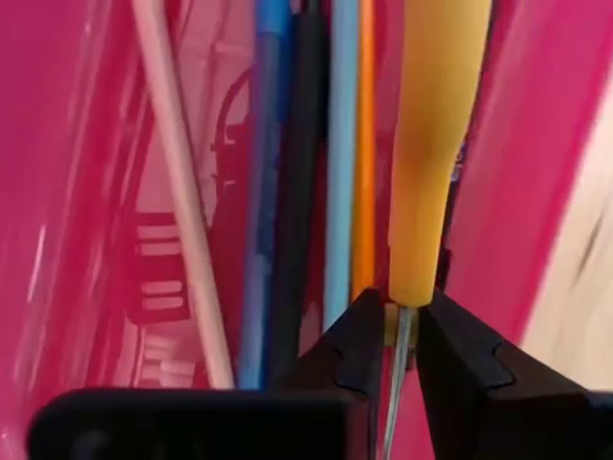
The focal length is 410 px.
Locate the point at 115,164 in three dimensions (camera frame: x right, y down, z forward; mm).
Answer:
(-55, -19, 125)

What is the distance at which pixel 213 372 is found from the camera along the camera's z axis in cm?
13.0

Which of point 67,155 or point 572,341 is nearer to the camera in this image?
point 67,155

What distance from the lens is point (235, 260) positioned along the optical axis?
0.131 meters

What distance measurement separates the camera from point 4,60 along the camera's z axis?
0.119 m

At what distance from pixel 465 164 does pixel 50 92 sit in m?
0.127

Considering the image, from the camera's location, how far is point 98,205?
0.126 metres

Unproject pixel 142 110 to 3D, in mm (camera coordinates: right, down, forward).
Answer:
(-47, -35, 124)

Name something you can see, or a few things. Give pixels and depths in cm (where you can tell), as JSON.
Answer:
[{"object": "blue pen", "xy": [271, 153], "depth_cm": 12.2}, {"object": "yellow pen", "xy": [434, 142]}]

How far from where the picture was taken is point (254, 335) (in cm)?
12.8

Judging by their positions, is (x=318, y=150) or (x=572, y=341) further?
(x=572, y=341)

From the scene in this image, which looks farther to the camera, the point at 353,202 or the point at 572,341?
the point at 572,341

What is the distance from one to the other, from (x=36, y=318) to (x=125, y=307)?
0.025 m

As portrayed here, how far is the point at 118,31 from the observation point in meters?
0.120

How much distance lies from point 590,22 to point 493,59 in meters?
0.042

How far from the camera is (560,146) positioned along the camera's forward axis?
0.465ft

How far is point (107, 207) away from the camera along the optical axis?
0.126 metres

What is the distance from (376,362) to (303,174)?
6.7 cm
